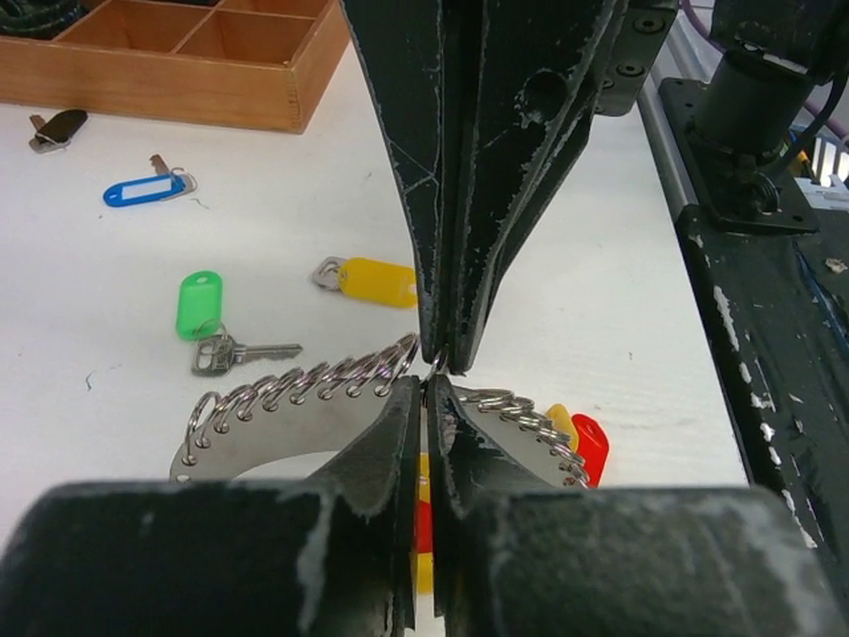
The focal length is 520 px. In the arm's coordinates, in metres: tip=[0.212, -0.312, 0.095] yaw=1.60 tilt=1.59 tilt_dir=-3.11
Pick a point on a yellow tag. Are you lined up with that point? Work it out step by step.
Yellow tag: pixel (388, 284)
Spot straight below the gripper: (424, 384)
Gap right in the picture ~ -0.020 m
Gap up in the picture ~ 0.113 m
Picture right, in the arm's axes = (cos(yaw), sin(yaw)) = (cos(1.60), sin(1.60)) = (-0.029, 1.000)
Picture up, in the arm's axes = (-sin(yaw), cos(yaw)) = (-1.000, -0.029)
Move = gap right * picture right + gap up * picture up = -0.020 * (-0.029, 1.000) + 0.113 * (-1.000, -0.029) = (-0.112, -0.023) m
New position = tip + move = (0.212, -0.312) + (-0.112, -0.023) = (0.100, -0.335) m
Length of the move = sqrt((-0.112)**2 + (-0.023)**2) = 0.114 m
Lined up (within 0.02 m)? 0.114 >= 0.02, so no
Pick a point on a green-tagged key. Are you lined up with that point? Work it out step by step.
Green-tagged key: pixel (202, 288)
Spot straight below the gripper: (424, 384)
Gap right in the picture ~ -0.120 m
Gap up in the picture ~ 0.112 m
Picture right, in the arm's axes = (cos(yaw), sin(yaw)) = (cos(1.60), sin(1.60)) = (-0.029, 1.000)
Picture up, in the arm's axes = (-sin(yaw), cos(yaw)) = (-1.000, -0.029)
Move = gap right * picture right + gap up * picture up = -0.120 * (-0.029, 1.000) + 0.112 * (-1.000, -0.029) = (-0.109, -0.123) m
New position = tip + move = (0.212, -0.312) + (-0.109, -0.123) = (0.103, -0.435) m
Length of the move = sqrt((-0.109)**2 + (-0.123)**2) = 0.164 m
Lined up (within 0.02 m)? 0.164 >= 0.02, so no
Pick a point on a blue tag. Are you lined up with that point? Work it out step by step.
Blue tag: pixel (154, 189)
Spot straight below the gripper: (424, 384)
Gap right in the picture ~ -0.174 m
Gap up in the picture ~ 0.197 m
Picture right, in the arm's axes = (cos(yaw), sin(yaw)) = (cos(1.60), sin(1.60)) = (-0.029, 1.000)
Picture up, in the arm's axes = (-sin(yaw), cos(yaw)) = (-1.000, -0.029)
Move = gap right * picture right + gap up * picture up = -0.174 * (-0.029, 1.000) + 0.197 * (-1.000, -0.029) = (-0.192, -0.180) m
New position = tip + move = (0.212, -0.312) + (-0.192, -0.180) = (0.020, -0.492) m
Length of the move = sqrt((-0.192)**2 + (-0.180)**2) = 0.263 m
Lined up (within 0.02 m)? 0.263 >= 0.02, so no
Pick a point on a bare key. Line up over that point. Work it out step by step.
Bare key: pixel (219, 352)
Spot straight below the gripper: (424, 384)
Gap right in the picture ~ -0.101 m
Gap up in the picture ~ 0.071 m
Picture right, in the arm's axes = (cos(yaw), sin(yaw)) = (cos(1.60), sin(1.60)) = (-0.029, 1.000)
Picture up, in the arm's axes = (-sin(yaw), cos(yaw)) = (-1.000, -0.029)
Move = gap right * picture right + gap up * picture up = -0.101 * (-0.029, 1.000) + 0.071 * (-1.000, -0.029) = (-0.068, -0.103) m
New position = tip + move = (0.212, -0.312) + (-0.068, -0.103) = (0.144, -0.415) m
Length of the move = sqrt((-0.068)**2 + (-0.103)**2) = 0.123 m
Lined up already (within 0.02 m)? 0.123 >= 0.02, so no
